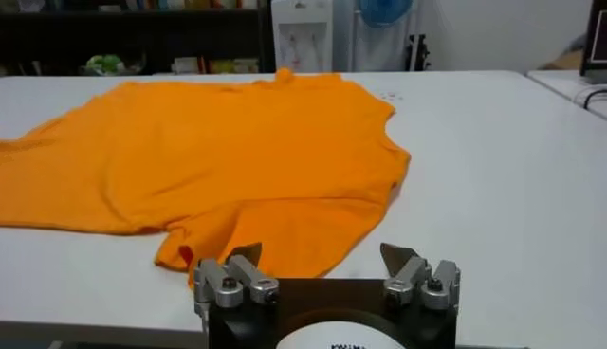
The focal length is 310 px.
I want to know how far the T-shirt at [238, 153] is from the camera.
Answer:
39.3 centimetres
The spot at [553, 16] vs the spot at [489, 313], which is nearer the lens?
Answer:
the spot at [489, 313]
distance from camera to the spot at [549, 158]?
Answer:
36.0 centimetres
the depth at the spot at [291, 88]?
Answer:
59.6 centimetres
